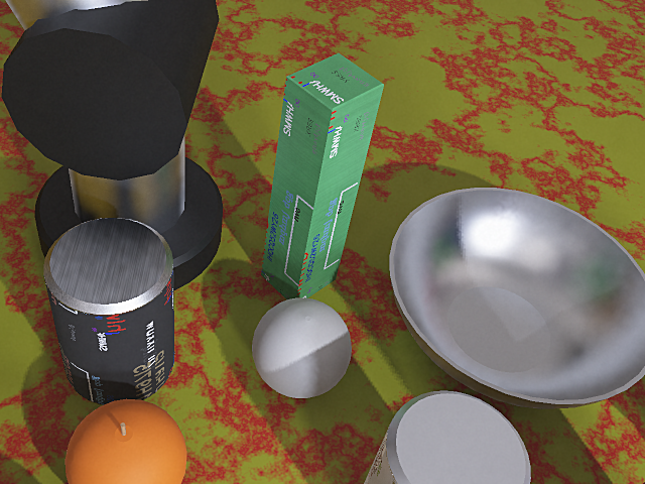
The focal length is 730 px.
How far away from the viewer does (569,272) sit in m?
0.587

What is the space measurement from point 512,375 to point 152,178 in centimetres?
29.2

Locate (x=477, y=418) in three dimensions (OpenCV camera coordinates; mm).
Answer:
(80, 92, 385)

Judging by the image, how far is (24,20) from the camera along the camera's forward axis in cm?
40.6

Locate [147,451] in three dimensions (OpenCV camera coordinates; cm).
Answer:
(-9.6, 11.5, 39.7)

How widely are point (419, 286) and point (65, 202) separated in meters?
0.278

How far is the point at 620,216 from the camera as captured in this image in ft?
2.218

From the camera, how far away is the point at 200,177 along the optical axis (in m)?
0.582

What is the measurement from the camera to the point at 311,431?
19.17 inches

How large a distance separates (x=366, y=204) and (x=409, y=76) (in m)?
0.207

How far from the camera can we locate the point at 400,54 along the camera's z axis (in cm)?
80.5

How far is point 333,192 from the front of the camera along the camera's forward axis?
48.0cm

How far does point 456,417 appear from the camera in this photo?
383 millimetres

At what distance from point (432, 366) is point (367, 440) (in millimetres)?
81

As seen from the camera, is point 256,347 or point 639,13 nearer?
point 256,347

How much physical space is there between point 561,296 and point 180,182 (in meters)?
0.309

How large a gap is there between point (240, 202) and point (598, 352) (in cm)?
30.4

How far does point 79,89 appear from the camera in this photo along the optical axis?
407mm

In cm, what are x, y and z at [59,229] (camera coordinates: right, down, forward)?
(-19.2, -0.9, 52.6)
